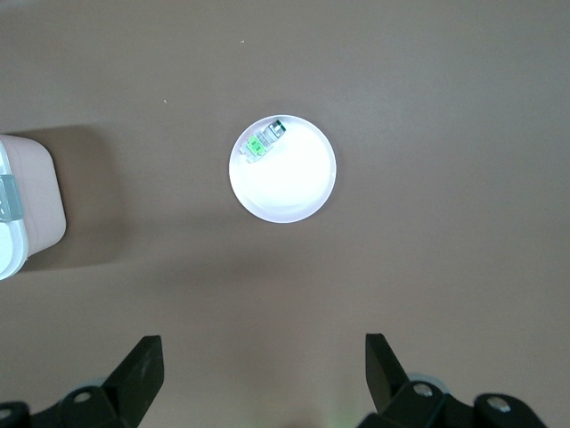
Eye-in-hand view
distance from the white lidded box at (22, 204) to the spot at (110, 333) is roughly 30.4 centimeters
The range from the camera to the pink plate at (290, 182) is 61.3 centimeters.
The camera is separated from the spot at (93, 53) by 59.0 centimeters.
